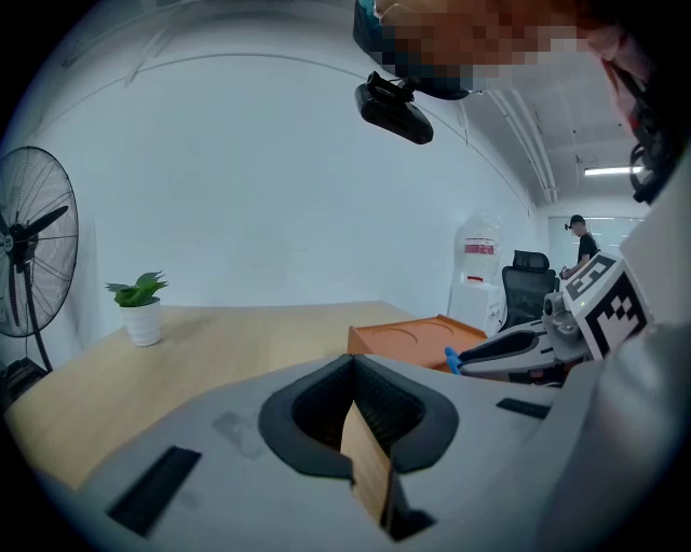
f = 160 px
(1) Is the point at (428, 341) at a shallower depth than the point at (438, 291)?
[1] Yes
[2] No
Solution: 1
(2) Is the point at (286, 137) at a shallower depth than the point at (452, 377)?
[1] No
[2] Yes
Solution: 1
(3) Is the point at (365, 210) at a shallower depth than the point at (490, 333)?
[1] No
[2] Yes
Solution: 2
(4) distance from camera to the point at (348, 224)?
[1] 119.5 centimeters
[2] 205.4 centimeters
[3] 69.5 centimeters
Solution: 3
(5) Using depth, how far is the point at (348, 224) from the point at (452, 377)?
[1] 69.1 centimeters
[2] 101.9 centimeters
Solution: 1
(6) What's the distance between the point at (490, 333) and the point at (428, 341)?
[1] 175.1 centimeters
[2] 103.6 centimeters
[3] 61.3 centimeters
Solution: 2
